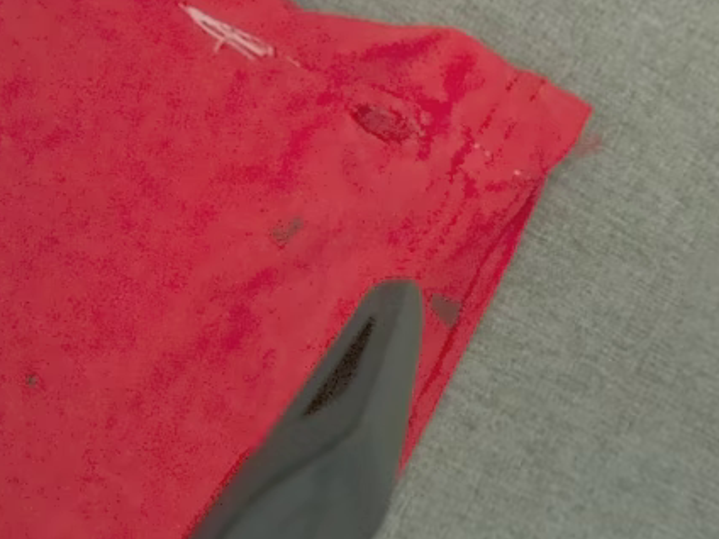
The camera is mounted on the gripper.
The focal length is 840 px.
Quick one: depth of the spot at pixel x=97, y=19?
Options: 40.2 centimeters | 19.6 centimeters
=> 19.6 centimeters
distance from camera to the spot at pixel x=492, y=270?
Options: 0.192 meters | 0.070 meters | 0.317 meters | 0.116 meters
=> 0.192 meters
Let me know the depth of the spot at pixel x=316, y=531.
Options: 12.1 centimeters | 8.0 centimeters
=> 8.0 centimeters
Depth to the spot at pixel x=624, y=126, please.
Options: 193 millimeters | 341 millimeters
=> 193 millimeters
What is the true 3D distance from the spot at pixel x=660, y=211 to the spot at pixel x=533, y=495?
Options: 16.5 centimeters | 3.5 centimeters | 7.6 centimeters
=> 7.6 centimeters
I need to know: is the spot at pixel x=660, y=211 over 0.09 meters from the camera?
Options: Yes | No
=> Yes
